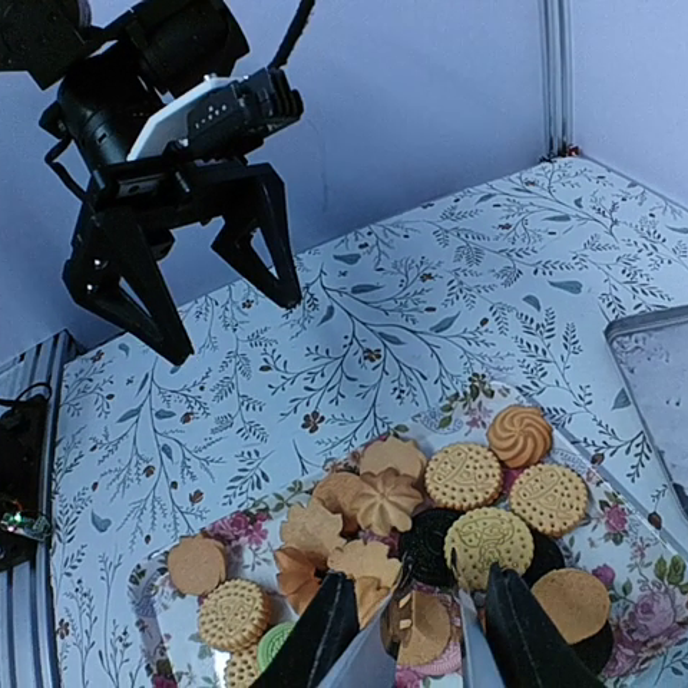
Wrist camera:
Prompt: Are the gripper and the flower-shaped cookie at (387, 500) aligned to within 2 inches? Return a boolean.
Response: false

Prompt: If the gripper were to line up with the golden cookie at (549, 495), would it shift left or right?
Response: right

Prompt: Which direction, up or down in its own view, must the hand go to point right at the floral tray at (654, 588)?
Response: down

Prompt: how far left or right do the fingers have to go to be in line with the floral tray at (654, 588)
Response: right 5.2 inches

